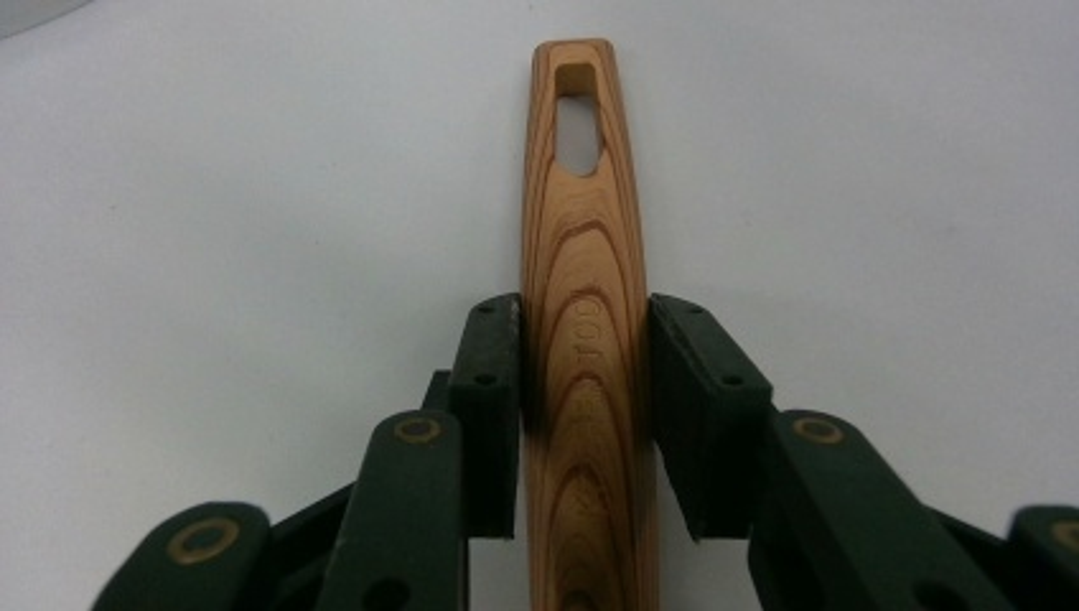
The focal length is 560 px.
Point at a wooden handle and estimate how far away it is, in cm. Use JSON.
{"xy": [589, 459], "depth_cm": 8.4}
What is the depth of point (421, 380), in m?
0.11
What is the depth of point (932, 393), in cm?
11.0
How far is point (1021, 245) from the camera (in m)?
0.11
